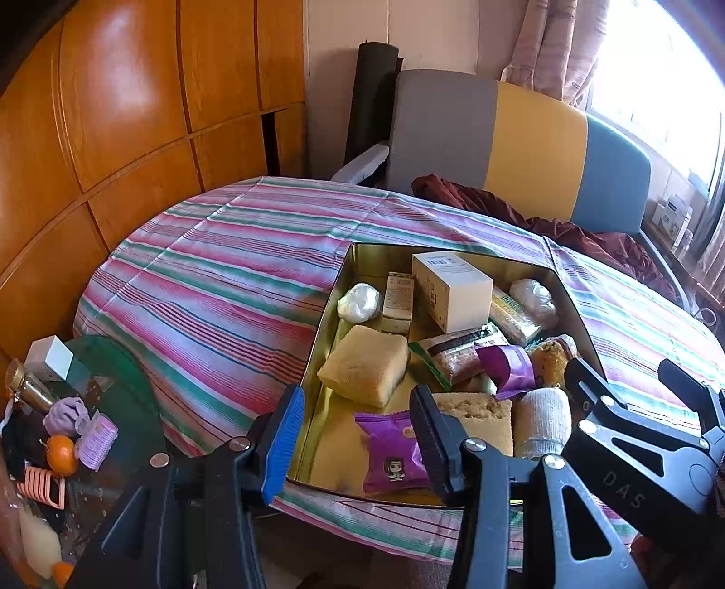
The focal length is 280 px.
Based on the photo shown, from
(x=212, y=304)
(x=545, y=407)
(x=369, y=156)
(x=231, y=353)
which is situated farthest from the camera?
(x=369, y=156)

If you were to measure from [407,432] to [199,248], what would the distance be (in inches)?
17.67

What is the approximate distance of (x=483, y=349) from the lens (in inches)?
8.83

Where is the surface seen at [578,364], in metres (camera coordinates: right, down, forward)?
(0.117, 0.025, 0.111)

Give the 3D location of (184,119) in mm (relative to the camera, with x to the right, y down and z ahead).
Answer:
(-501, -575, 542)

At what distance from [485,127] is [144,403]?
116.1 cm

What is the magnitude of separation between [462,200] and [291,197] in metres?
0.384

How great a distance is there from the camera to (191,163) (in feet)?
2.141

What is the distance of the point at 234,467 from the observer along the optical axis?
65 millimetres

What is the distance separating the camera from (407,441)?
6.78 inches

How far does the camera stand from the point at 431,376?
25.6cm

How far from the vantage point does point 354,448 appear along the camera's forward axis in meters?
0.211

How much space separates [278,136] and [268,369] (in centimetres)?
109.5

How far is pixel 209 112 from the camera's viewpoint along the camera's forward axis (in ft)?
2.023

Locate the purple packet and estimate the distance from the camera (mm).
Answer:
(392, 453), 173 mm

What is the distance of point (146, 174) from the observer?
511 millimetres

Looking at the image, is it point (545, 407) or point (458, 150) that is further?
point (458, 150)

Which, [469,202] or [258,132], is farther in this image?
[258,132]
